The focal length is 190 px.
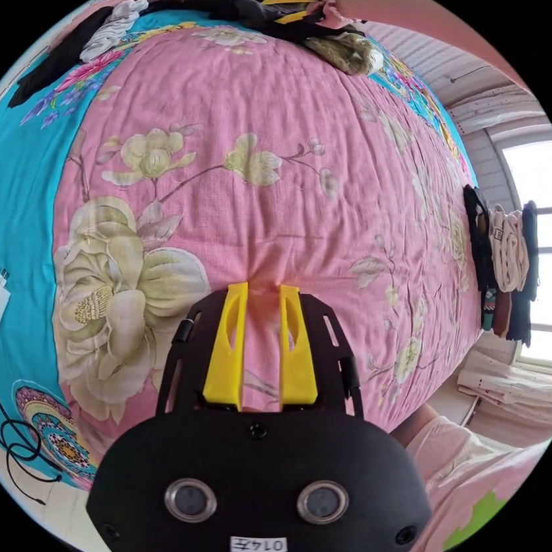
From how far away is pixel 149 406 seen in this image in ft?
0.323

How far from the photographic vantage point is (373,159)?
0.206 m

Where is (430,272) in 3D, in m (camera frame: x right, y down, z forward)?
(0.280, -0.009, 0.270)

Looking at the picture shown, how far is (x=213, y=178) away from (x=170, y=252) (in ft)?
0.222

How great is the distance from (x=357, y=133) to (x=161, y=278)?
29.1 centimetres

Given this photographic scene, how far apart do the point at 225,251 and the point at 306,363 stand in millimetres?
103

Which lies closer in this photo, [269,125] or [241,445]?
[241,445]

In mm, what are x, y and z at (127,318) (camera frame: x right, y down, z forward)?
(-108, 31, 107)

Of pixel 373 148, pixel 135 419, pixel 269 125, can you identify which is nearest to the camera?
pixel 135 419

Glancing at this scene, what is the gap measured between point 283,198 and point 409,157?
12.19 inches

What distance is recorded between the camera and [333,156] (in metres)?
0.179

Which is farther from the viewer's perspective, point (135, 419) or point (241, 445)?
point (135, 419)

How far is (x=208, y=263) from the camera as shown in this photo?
13.5cm

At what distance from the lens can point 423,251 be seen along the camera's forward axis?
0.255 m

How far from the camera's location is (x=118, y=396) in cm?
9.0

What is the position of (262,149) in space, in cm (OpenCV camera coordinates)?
(-1.0, -11.4, 14.6)

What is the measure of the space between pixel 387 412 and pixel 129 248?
0.391 m

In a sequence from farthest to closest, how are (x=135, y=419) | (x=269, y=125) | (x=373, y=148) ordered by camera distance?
1. (x=373, y=148)
2. (x=269, y=125)
3. (x=135, y=419)

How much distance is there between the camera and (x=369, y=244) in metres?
0.192

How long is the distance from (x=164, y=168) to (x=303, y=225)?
0.129m

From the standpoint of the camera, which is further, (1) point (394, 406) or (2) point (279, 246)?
(1) point (394, 406)

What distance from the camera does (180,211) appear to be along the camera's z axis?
127mm

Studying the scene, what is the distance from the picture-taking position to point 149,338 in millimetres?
111
